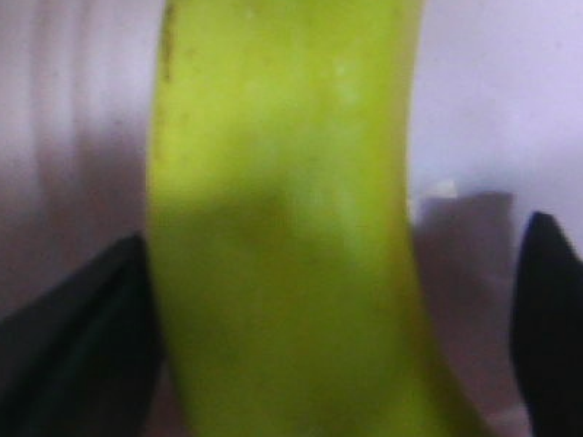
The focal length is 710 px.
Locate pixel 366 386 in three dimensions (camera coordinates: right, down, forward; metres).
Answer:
(0.010, 0.023, 0.100)

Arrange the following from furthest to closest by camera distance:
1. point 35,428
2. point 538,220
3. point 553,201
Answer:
point 553,201
point 538,220
point 35,428

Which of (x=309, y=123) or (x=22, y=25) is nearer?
(x=309, y=123)

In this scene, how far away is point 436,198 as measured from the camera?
13.9 cm

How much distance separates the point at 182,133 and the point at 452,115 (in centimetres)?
6.1

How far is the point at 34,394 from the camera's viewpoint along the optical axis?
0.082m

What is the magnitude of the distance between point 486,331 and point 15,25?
0.333 feet

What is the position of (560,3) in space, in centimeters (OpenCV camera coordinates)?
(5.2, -4.2, 13.2)

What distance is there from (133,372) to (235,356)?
1.6 cm

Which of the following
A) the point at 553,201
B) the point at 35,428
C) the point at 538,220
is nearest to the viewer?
the point at 35,428

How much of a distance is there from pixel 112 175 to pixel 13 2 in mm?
34

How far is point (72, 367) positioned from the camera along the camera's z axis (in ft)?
0.291

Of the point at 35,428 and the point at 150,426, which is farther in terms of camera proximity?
the point at 150,426

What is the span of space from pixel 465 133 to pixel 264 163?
57mm

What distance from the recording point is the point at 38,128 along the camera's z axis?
0.126m

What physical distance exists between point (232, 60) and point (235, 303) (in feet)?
0.107

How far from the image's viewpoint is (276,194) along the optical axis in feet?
0.314

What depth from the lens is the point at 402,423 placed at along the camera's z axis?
0.335 feet

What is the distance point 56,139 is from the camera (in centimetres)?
12.8

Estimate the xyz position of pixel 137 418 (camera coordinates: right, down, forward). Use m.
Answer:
(-0.023, 0.029, 0.114)

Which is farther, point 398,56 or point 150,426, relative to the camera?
point 150,426

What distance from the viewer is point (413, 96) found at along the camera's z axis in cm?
13.6

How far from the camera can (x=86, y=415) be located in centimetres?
9.5
